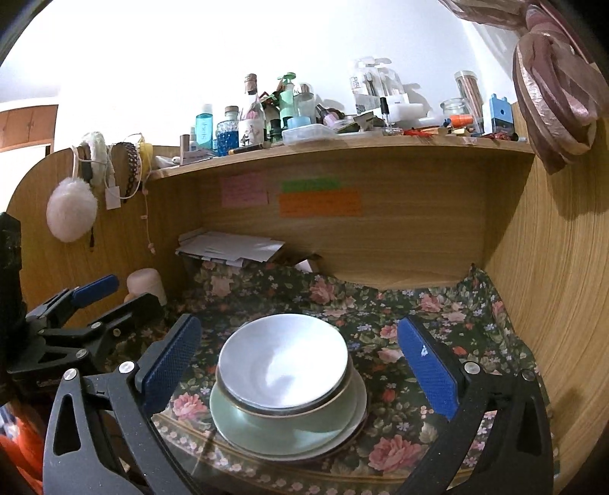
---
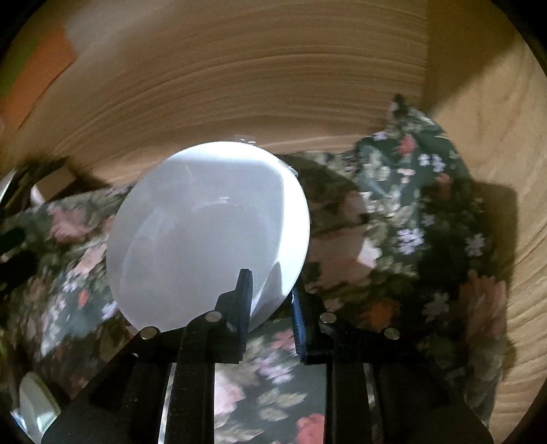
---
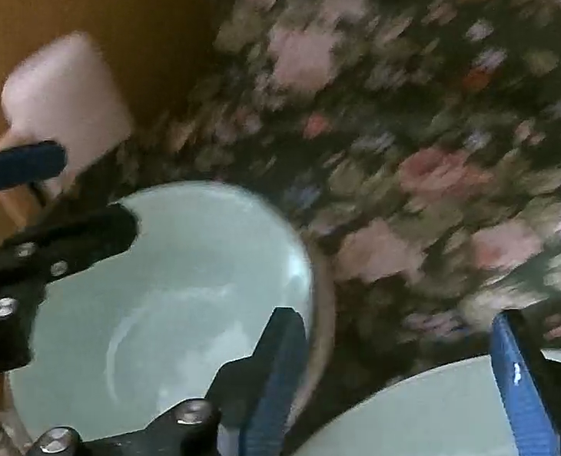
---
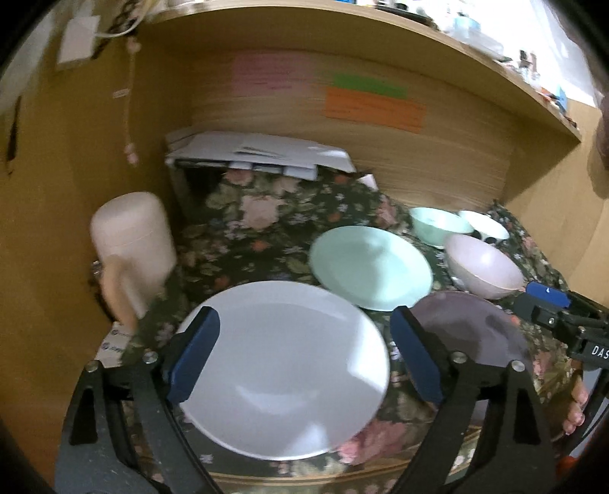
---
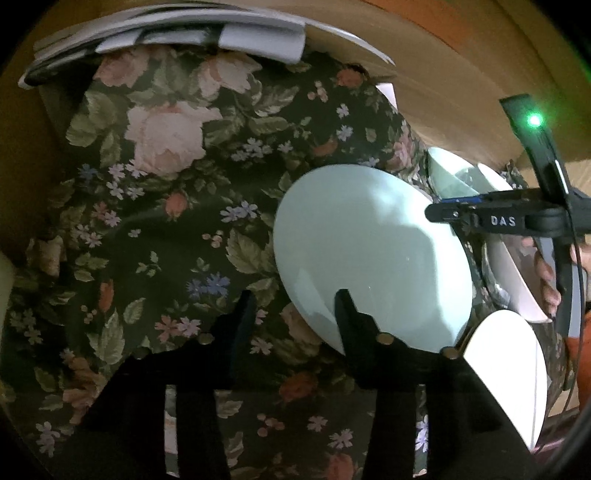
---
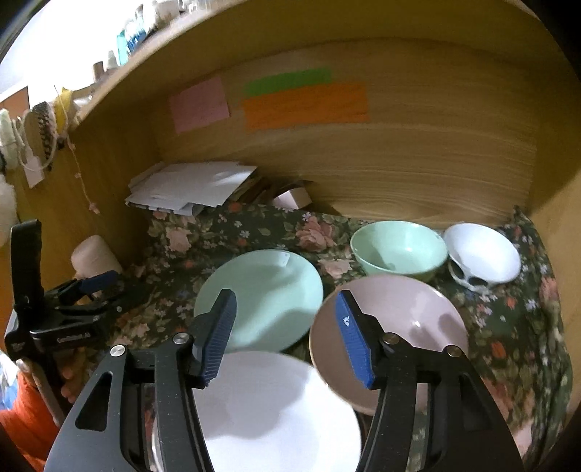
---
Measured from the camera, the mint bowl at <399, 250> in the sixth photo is 334 mm away.
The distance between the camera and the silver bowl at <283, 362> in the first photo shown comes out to 284 mm.
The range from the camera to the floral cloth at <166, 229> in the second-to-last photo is 143 mm.
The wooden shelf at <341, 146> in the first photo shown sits 305 mm from the camera.
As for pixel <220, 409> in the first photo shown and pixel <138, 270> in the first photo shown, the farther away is pixel <138, 270> in the first photo shown.
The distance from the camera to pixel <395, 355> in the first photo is 346 mm.
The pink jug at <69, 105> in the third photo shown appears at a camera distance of 287 mm.
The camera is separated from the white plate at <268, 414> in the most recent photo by 174 mm.
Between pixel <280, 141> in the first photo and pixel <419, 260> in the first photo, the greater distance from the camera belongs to pixel <419, 260> in the first photo.
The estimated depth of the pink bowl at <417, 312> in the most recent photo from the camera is 212 mm.
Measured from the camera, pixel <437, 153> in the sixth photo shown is 267 mm away.
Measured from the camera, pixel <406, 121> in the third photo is 321 mm away.
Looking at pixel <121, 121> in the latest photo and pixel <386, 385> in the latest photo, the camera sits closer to pixel <386, 385> in the latest photo.
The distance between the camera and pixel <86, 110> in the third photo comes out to 296 mm.
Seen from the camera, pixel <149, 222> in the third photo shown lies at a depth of 239 mm.
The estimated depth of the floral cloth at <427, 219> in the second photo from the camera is 141 mm.
